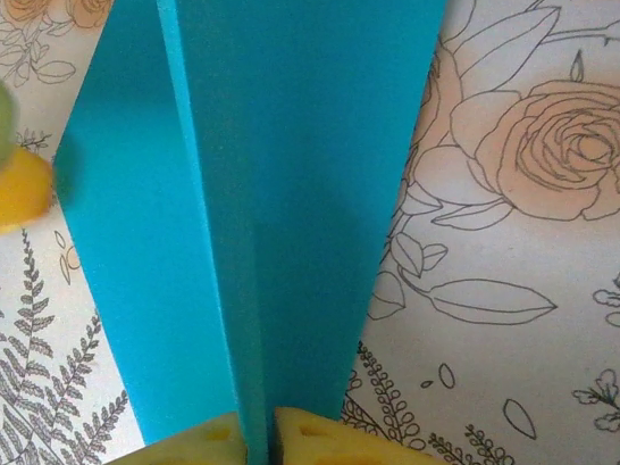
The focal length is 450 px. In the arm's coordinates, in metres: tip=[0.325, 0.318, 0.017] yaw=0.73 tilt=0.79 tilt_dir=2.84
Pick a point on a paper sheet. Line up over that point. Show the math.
Paper sheet: at (487, 365)
Where the gripper would land: (265, 431)
Error right in the picture ≈ 0.044 m
Error up in the picture ≈ 0.013 m
Picture right, in the arm's axes = (cos(yaw), sin(yaw)) = (cos(0.73), sin(0.73)) = (0.745, 0.667)
Picture up, in the arm's axes = (-sin(yaw), cos(yaw)) = (-0.667, 0.745)
Move = error right × picture right + error up × picture up = 0.044 × (0.745, 0.667) + 0.013 × (-0.667, 0.745) = (0.024, 0.039) m
New position = tip + move = (0.325, 0.318) + (0.024, 0.039) = (0.349, 0.357) m
Length of the move = √(0.024² + 0.039²) = 0.046 m
Already lined up (within 0.02 m)? 0.046 ≥ 0.02, so no
